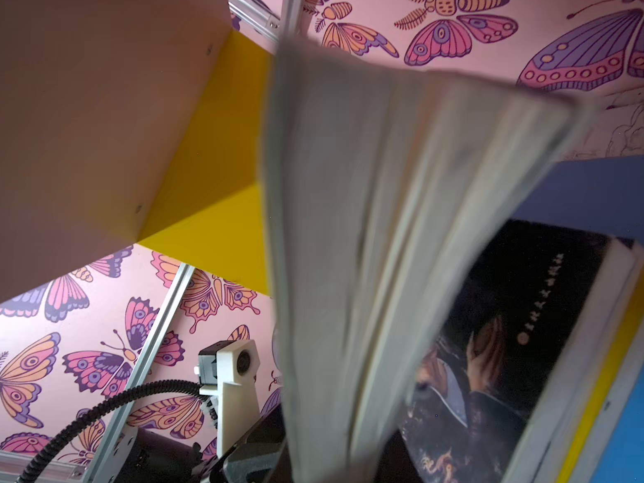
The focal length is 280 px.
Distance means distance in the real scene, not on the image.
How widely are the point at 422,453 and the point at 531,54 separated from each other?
45.3cm

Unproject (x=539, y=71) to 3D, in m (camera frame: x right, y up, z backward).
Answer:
(0.305, 0.221, -0.361)

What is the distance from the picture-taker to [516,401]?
11.7cm

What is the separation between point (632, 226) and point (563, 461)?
115 mm

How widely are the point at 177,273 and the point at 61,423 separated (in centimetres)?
40.8

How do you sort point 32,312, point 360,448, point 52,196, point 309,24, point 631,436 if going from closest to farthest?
point 360,448, point 631,436, point 52,196, point 309,24, point 32,312

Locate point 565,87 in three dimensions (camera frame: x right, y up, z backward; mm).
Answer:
(340, 201, -359)

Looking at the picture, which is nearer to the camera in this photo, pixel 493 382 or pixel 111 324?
pixel 493 382

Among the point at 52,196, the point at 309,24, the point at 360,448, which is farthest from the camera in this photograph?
the point at 309,24

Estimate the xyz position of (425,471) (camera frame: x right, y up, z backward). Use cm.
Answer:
(5.5, -11.4, -14.7)

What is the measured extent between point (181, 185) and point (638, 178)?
1.080 ft

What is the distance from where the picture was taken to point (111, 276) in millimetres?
644

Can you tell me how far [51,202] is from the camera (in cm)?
14.2

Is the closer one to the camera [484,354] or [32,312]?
[484,354]

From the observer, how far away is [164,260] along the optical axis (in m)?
0.66

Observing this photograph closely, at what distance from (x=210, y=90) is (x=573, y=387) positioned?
316 millimetres

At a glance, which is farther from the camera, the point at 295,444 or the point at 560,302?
the point at 560,302

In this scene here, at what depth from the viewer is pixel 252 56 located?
0.26 m

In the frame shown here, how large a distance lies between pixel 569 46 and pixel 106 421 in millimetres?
1075

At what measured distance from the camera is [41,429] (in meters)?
0.67

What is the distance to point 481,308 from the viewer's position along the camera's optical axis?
0.469 feet

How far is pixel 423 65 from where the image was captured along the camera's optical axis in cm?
47.7

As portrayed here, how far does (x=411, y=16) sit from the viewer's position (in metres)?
0.40
